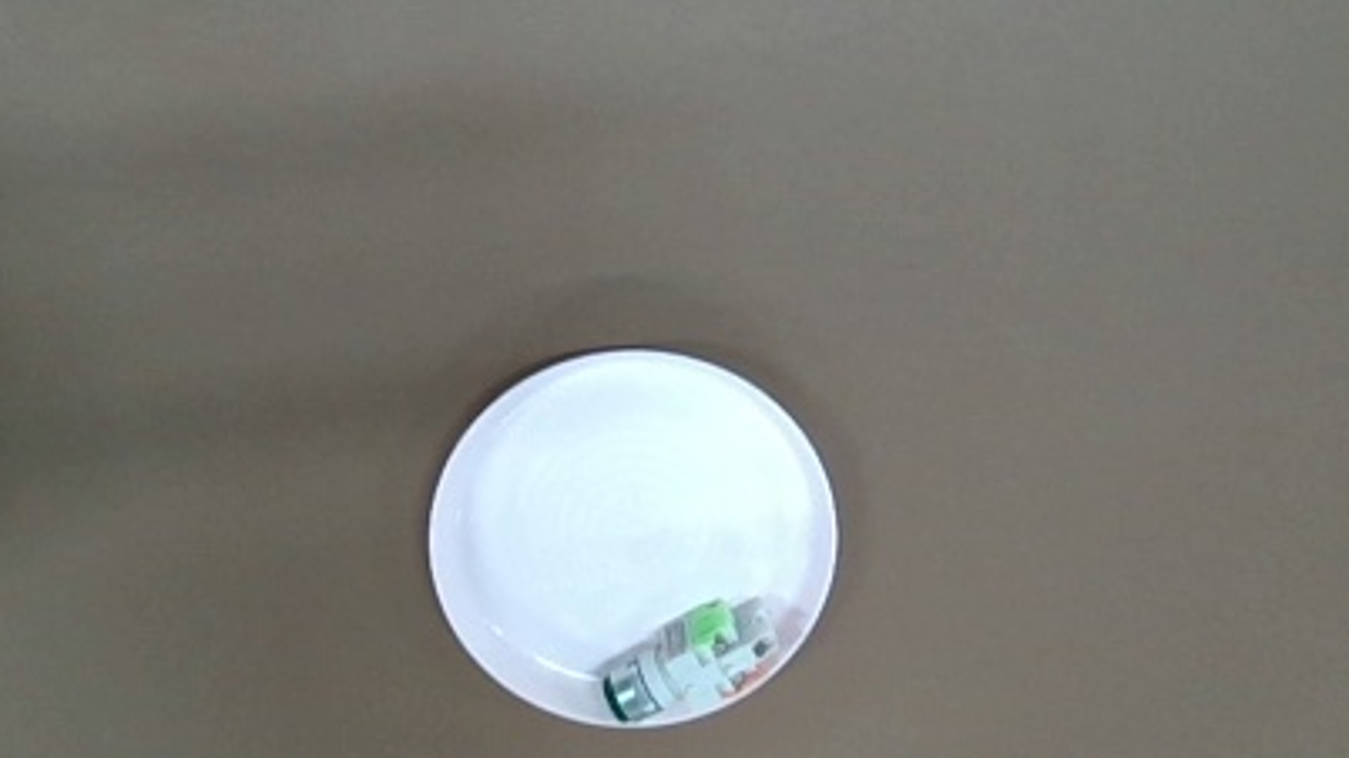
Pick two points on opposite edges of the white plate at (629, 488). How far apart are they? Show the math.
Real size ~ 18.4 cm
Edges: (431, 538), (833, 538)
Size in the image = 833 - 431 = 402 px
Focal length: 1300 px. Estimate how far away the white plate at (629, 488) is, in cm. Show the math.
Depth = focal length * real size / size in the image = 1300 * 18.4 / 402 = 59.5 cm
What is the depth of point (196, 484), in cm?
59.1
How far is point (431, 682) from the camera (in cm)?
62.1
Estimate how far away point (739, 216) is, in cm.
57.0
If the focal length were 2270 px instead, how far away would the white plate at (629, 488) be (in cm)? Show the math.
Depth = focal length * real size / size in the image = 2270 * 18.4 / 402 = 103.9 cm
